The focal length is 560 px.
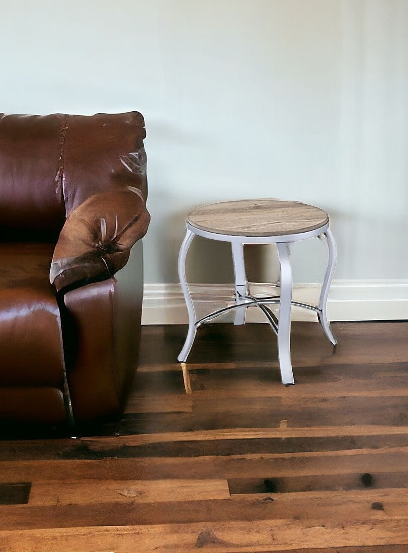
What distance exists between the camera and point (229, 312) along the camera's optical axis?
2.24 meters

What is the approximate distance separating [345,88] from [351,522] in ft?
4.91

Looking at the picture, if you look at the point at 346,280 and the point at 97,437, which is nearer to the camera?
the point at 97,437

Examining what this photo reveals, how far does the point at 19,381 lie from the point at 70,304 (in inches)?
9.5

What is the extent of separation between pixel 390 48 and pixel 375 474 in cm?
148

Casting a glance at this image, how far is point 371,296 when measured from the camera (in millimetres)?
2250

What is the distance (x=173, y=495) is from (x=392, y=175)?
146 centimetres

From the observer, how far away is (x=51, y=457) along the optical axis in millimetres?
1447

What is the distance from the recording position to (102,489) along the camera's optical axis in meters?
1.33

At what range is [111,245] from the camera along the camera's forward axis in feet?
4.76

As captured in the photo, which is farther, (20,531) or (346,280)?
(346,280)

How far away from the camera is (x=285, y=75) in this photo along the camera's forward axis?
2.04 meters

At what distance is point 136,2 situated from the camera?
6.49 feet

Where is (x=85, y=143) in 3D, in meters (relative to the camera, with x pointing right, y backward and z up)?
(-0.39, -1.82, 0.44)

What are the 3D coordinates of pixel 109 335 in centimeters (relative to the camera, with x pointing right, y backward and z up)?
(-24, -140, -15)

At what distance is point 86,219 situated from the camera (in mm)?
1558

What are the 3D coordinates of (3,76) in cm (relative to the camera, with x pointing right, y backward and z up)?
(-74, -204, 73)

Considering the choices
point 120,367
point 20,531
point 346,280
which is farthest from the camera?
point 346,280

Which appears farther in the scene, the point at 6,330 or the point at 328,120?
the point at 328,120

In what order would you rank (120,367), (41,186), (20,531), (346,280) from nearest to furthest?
1. (20,531)
2. (120,367)
3. (41,186)
4. (346,280)

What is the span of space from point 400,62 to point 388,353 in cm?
106

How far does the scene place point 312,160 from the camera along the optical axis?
2.13 meters

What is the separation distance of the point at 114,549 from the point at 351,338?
1254mm
